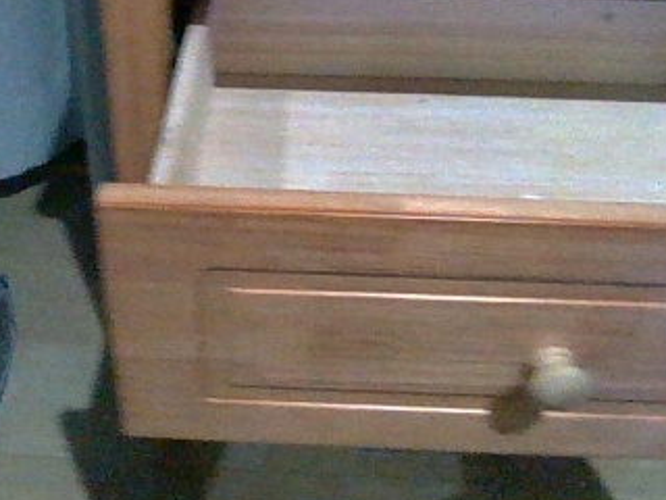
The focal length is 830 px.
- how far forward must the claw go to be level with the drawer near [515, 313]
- Roughly 17.1 centimetres ahead of the tips.
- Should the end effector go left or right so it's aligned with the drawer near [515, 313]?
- Right.
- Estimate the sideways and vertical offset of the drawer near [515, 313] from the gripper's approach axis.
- Shift 9.0 centimetres to the right and 15.4 centimetres down.
